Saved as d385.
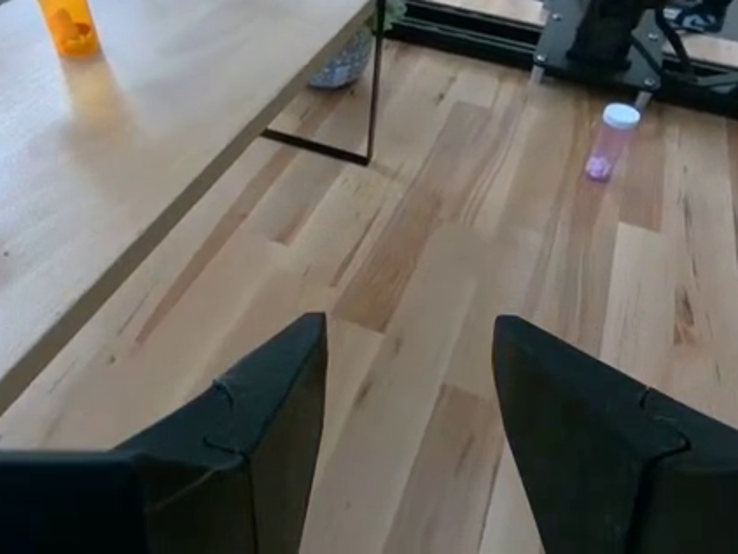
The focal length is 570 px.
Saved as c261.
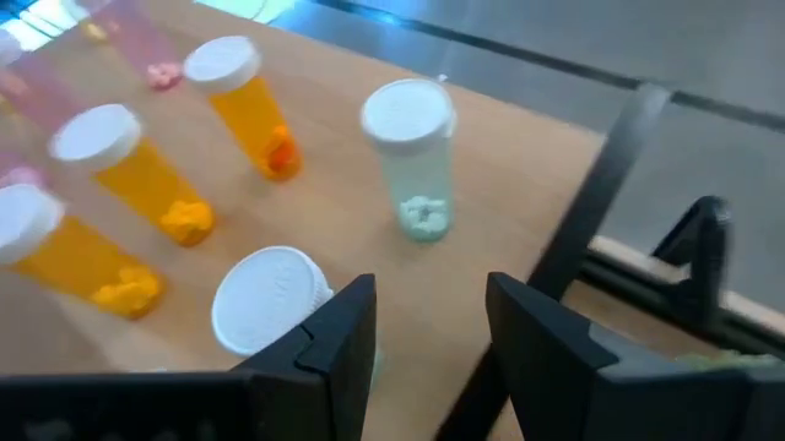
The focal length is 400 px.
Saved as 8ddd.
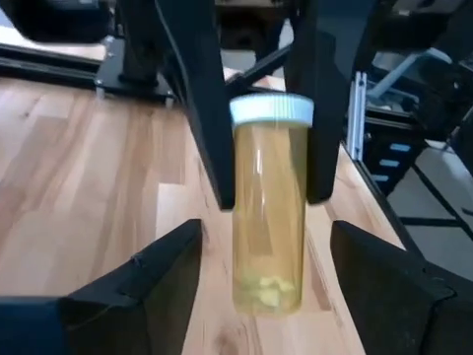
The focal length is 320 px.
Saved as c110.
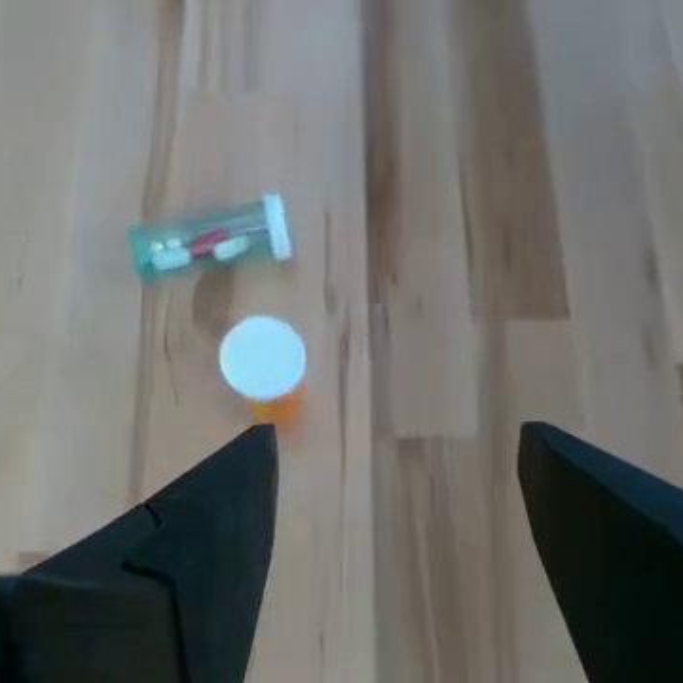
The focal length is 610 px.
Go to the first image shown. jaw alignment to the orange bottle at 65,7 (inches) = 6.6 left; 2.8 up
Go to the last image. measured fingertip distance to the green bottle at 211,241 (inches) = 6.9
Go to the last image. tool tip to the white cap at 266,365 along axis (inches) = 3.1
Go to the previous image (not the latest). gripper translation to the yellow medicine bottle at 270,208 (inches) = 0.1 left; 0.6 up; 0.4 back
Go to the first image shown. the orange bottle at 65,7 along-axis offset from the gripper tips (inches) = 8.4
